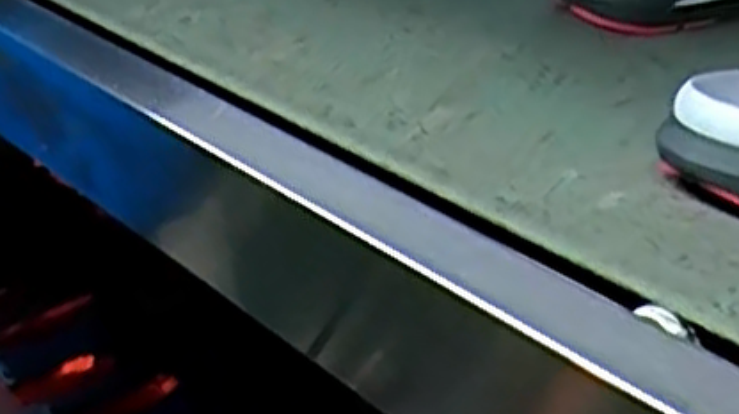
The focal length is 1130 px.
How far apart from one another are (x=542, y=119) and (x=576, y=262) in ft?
0.44

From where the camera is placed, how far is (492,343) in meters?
0.72

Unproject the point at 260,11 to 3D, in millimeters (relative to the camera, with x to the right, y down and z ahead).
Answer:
(-74, -131, 762)

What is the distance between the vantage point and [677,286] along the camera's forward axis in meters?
0.46

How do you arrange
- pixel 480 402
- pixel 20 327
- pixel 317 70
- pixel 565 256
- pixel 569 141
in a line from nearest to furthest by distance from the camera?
1. pixel 565 256
2. pixel 569 141
3. pixel 317 70
4. pixel 480 402
5. pixel 20 327

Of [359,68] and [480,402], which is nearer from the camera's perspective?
[359,68]

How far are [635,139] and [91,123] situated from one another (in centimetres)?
32.3

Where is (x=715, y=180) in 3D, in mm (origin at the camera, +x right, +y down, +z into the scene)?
(152, -11, 501)

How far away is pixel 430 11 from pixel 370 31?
0.05 m

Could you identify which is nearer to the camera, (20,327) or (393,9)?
(393,9)

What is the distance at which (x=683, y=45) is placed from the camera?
27.75 inches

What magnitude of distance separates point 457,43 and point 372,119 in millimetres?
120

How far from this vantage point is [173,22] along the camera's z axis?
0.74 m

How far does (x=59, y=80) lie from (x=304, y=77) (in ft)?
0.50

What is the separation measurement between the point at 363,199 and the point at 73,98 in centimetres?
24.3

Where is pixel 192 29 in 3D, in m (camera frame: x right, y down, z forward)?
(-0.114, -0.114, 0.731)

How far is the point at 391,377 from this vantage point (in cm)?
72.2

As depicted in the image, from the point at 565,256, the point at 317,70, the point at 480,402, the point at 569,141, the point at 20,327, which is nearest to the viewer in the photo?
the point at 565,256

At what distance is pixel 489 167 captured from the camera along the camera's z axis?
560 mm

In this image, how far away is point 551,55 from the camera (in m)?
0.69

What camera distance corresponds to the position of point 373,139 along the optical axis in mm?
597

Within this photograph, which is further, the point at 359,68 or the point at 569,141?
the point at 359,68

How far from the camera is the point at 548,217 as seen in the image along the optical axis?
521 mm
